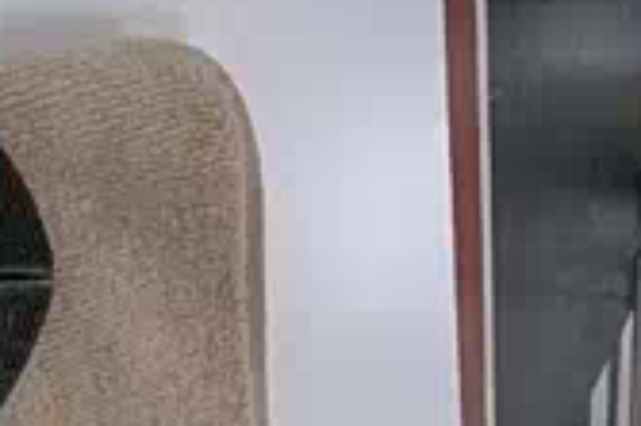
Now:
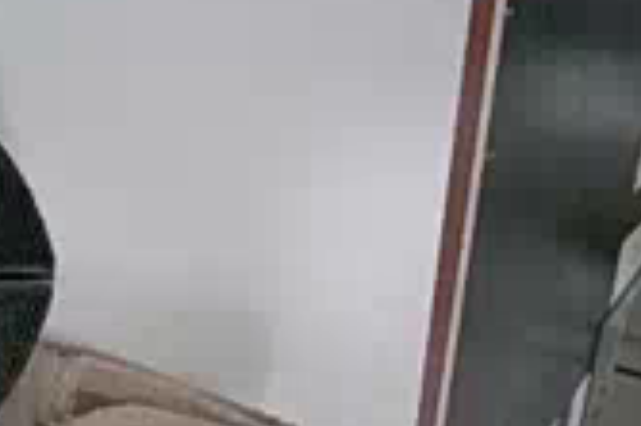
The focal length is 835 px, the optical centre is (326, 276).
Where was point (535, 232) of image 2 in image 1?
[554, 171]
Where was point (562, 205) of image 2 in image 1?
[576, 141]
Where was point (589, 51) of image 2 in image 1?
out of view
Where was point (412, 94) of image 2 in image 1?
out of view
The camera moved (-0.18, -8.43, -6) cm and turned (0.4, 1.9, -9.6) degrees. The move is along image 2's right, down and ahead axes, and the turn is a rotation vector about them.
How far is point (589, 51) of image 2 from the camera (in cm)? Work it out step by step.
Same point in image 1: out of view, so can't triangulate
Depth ≈ 423.3 cm
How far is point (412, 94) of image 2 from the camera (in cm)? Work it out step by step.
Same point in image 1: out of view, so can't triangulate
Depth ≈ 44.5 cm
